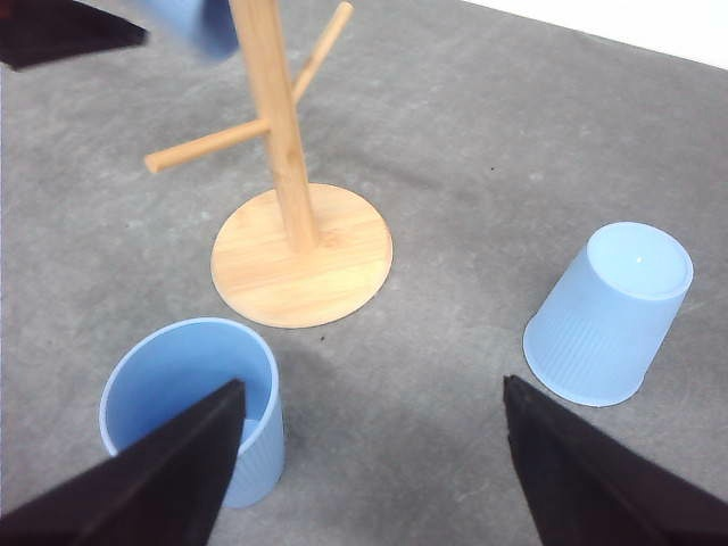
How much distance lies between the surface at (456, 100) and the surface at (592, 267), point to point? Use centimeters. Tell me briefly.
=> Best guess: 33.5 cm.
If I drew a straight line from the surface at (419, 324) to the surface at (498, 155), how long would it be? Use centimeters. Tell me briefly.
=> They're about 21.5 cm apart.
the surface at (456, 100) vs the surface at (419, 324), which is further away
Tell me briefly.
=> I think the surface at (456, 100).
Is distance camera to the surface at (498, 155) smaller than 20 cm?
=> No.
how far away is the surface at (612, 79) from the camera in this shot
Use centimeters. Tell me briefly.
=> Depth: 58.4 cm.
What's the as-the-crow-flies distance from the surface at (158, 390) to the surface at (612, 79)? Use centimeters. Tell me briefly.
=> ~56.6 cm
